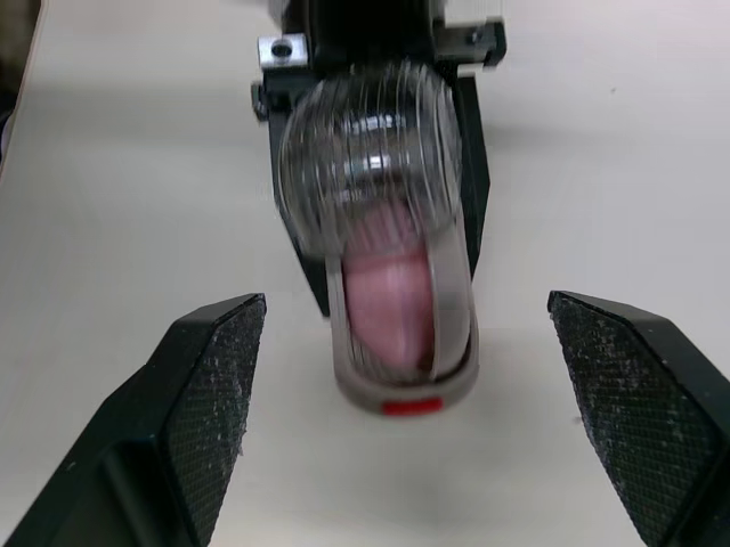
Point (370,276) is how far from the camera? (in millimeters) 118
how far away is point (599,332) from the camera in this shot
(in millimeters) 83
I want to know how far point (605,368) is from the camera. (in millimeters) 81
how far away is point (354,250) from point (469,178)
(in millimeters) 52
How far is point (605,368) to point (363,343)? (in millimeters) 60
